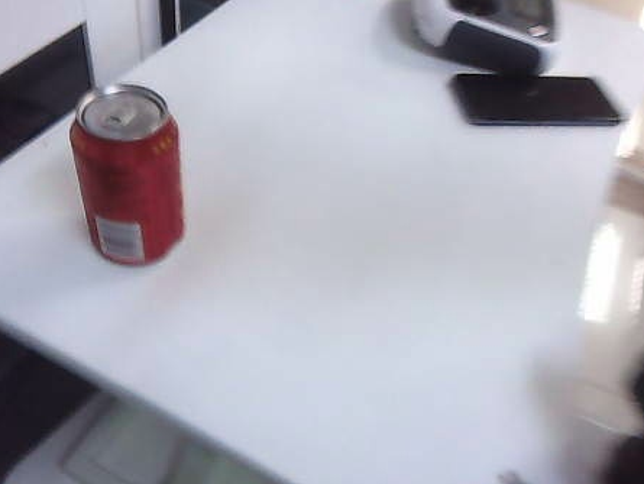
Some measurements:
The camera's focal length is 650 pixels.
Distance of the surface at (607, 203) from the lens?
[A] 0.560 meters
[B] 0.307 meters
A
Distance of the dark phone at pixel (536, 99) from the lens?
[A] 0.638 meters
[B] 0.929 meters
A
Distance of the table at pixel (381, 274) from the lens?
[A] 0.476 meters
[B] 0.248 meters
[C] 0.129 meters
A
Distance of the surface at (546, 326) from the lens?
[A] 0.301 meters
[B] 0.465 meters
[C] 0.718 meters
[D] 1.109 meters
B
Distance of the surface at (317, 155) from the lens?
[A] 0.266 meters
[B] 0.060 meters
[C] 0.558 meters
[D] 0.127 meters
C
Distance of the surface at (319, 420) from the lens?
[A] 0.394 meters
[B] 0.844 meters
A
